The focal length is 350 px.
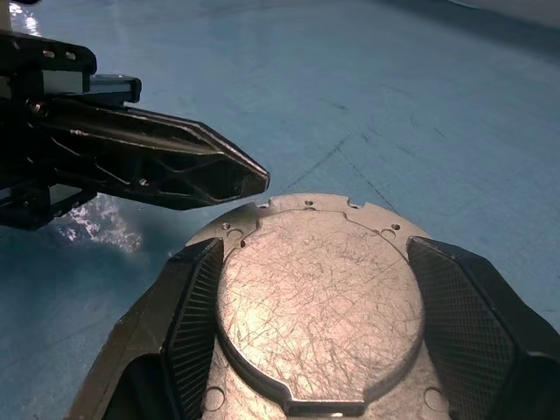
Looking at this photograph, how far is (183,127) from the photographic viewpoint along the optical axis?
107mm

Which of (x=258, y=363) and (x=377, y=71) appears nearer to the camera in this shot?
(x=258, y=363)

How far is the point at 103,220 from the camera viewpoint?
156 millimetres

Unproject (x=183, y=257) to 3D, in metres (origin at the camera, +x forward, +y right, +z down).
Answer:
(0.087, -0.023, 0.012)

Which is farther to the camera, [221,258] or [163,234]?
[163,234]

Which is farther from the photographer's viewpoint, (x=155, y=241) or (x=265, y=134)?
(x=265, y=134)

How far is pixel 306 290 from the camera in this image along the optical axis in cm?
9.2

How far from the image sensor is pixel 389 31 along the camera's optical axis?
1.170ft

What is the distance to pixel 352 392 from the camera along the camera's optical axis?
0.241ft

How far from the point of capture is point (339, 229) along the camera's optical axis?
0.11 m

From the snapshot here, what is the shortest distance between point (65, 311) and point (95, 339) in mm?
18

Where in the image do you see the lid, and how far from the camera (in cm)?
[318, 297], 9.1 cm

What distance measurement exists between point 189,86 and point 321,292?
0.21 m

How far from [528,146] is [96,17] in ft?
1.32

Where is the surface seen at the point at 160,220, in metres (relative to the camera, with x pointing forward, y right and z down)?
(0.157, -0.052, 0.005)

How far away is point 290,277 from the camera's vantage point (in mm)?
95

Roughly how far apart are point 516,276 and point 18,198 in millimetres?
192

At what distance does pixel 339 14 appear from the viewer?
39.3cm
